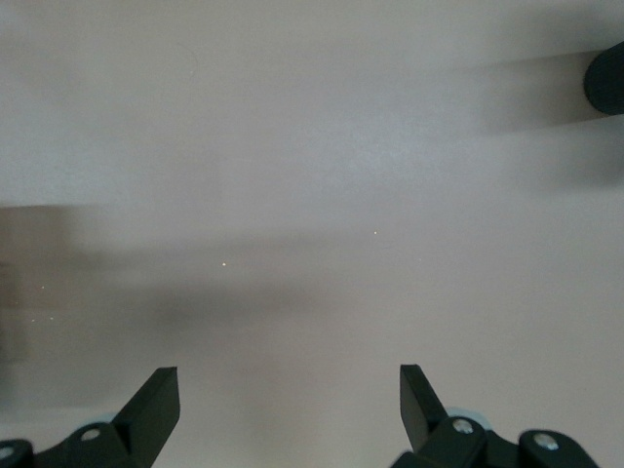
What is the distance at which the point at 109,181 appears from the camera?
1.977 ft

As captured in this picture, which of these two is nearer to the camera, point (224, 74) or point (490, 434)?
point (490, 434)

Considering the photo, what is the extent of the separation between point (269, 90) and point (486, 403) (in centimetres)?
61.2

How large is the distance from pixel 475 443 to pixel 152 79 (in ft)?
2.088

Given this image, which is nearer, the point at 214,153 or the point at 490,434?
the point at 490,434

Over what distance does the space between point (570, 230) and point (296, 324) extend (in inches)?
17.82

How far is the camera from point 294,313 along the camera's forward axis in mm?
614

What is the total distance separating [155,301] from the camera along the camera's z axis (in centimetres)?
62.3

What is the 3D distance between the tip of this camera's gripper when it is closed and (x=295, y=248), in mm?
440

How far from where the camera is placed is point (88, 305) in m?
0.630

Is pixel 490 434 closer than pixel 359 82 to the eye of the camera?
Yes

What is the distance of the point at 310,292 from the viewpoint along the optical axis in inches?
23.97

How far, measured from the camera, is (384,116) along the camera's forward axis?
570 millimetres

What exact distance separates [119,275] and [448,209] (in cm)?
54.3

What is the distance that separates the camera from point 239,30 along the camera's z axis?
0.565 meters

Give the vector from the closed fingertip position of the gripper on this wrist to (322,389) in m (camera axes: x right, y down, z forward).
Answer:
(0.024, 0.197, 0.464)

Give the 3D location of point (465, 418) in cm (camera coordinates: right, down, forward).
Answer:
(4.5, 5.4, 11.0)

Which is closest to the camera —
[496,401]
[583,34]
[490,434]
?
[490,434]

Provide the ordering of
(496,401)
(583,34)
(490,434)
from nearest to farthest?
1. (490,434)
2. (583,34)
3. (496,401)

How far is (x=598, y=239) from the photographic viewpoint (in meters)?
0.576

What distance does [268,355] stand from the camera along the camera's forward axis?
625 millimetres

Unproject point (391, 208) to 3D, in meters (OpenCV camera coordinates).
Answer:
(0.120, -0.043, 0.587)

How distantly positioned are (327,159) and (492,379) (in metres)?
0.447

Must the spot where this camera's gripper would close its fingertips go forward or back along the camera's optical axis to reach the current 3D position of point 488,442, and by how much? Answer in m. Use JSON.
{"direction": "back", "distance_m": 0.062}

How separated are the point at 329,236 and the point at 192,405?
373 millimetres

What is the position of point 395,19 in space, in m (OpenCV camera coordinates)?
(0.119, -0.318, 0.552)

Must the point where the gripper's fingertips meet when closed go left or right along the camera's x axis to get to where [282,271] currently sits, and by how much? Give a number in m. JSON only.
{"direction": "left", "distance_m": 0.041}
